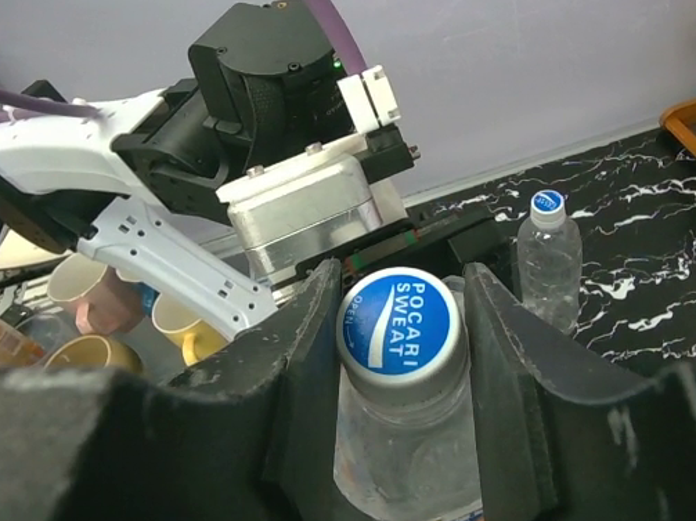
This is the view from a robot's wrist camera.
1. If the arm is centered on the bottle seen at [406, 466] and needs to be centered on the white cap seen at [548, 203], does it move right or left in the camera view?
Right
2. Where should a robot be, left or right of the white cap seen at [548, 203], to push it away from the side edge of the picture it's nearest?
Right
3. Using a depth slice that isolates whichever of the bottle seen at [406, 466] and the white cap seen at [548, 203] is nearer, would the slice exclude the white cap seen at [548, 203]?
Yes
